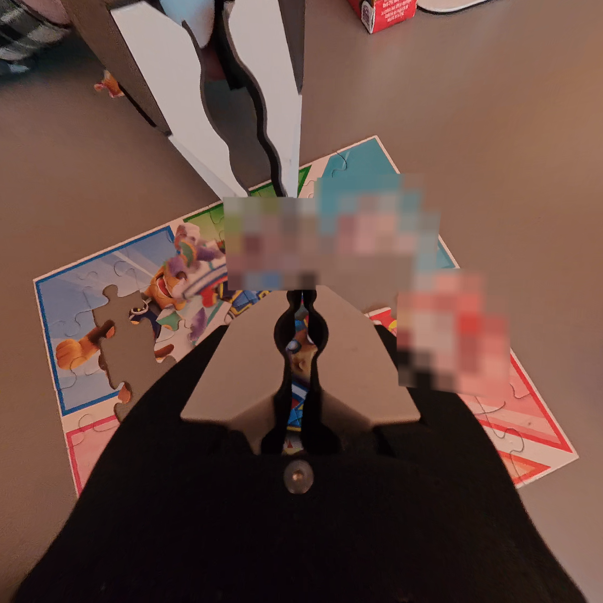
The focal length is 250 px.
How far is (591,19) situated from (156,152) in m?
0.355

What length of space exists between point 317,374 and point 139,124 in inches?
9.69

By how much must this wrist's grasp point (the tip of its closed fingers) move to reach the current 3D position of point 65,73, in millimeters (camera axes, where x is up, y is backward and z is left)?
(181, -65, 203)

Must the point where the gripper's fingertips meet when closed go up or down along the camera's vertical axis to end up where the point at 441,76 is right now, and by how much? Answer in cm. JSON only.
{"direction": "up", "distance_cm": 15.9}

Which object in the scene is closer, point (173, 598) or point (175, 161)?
point (173, 598)

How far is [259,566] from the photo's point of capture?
3.9 centimetres

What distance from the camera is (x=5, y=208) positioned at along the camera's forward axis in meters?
0.191

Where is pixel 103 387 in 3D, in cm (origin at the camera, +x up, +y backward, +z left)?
(-5.4, -15.9, 12.4)

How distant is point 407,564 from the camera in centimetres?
3.9

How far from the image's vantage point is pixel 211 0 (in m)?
0.119

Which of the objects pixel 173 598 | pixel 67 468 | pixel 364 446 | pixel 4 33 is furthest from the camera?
pixel 4 33

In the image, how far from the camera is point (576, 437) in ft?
0.452

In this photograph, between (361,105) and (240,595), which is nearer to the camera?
(240,595)

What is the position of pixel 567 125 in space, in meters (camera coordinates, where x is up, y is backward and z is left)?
(0.125, -0.180, -0.189)

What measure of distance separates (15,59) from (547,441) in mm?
459

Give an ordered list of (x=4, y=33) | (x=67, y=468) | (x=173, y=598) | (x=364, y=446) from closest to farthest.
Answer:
(x=173, y=598) → (x=364, y=446) → (x=67, y=468) → (x=4, y=33)

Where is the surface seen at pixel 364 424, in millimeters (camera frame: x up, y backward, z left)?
(-31, -64, -16)

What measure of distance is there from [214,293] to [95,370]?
89 mm

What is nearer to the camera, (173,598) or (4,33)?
(173,598)

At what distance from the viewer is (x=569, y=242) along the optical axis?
16.2cm

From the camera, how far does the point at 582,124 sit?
179mm

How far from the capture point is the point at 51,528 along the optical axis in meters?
0.142

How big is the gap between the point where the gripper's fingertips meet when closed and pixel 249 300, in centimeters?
4.0

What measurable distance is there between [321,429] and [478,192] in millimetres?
186

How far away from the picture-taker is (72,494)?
14.6cm

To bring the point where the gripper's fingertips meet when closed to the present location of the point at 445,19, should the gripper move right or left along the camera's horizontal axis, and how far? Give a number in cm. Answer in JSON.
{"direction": "right", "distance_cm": 11.8}
